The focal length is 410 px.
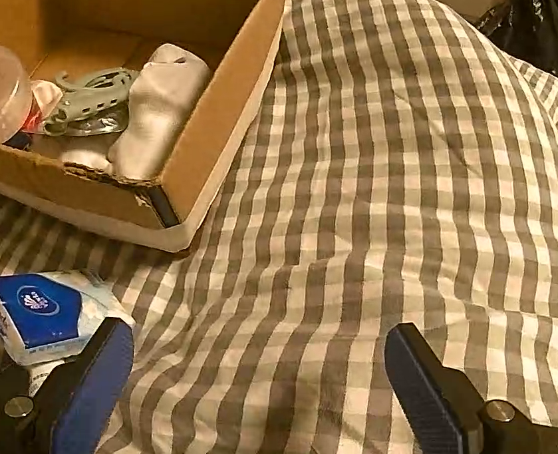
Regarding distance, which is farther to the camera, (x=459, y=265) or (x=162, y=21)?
(x=162, y=21)

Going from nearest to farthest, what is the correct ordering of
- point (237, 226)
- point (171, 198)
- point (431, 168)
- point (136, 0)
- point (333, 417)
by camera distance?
point (333, 417) < point (171, 198) < point (431, 168) < point (237, 226) < point (136, 0)

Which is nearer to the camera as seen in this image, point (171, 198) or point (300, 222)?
point (171, 198)

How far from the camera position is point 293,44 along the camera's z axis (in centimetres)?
30.1

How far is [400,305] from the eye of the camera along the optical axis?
6.82 inches

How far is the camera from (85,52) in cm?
31.3

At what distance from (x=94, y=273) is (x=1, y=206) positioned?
0.106 metres

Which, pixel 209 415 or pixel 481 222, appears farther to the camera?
pixel 481 222

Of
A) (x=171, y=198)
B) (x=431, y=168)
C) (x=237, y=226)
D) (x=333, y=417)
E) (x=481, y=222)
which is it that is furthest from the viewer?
(x=237, y=226)

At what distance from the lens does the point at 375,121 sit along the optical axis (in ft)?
0.838

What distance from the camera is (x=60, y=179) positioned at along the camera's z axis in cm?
17.4

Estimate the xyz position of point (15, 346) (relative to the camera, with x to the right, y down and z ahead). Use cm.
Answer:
(-12.4, 5.8, 15.9)

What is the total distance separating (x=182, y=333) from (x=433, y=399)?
0.163 metres

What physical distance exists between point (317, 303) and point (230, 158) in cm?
10.8

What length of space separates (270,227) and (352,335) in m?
0.094

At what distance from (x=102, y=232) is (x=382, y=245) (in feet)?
0.543

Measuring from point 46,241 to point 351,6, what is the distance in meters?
0.289

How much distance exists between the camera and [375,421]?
141 mm

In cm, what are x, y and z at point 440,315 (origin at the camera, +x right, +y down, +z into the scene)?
(6.9, 3.8, 16.4)

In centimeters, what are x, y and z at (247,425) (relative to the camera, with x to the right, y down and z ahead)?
(-1.2, 7.7, 14.5)

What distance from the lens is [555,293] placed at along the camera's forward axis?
0.179 meters

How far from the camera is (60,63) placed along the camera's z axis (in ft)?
1.014

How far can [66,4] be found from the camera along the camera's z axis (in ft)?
0.982
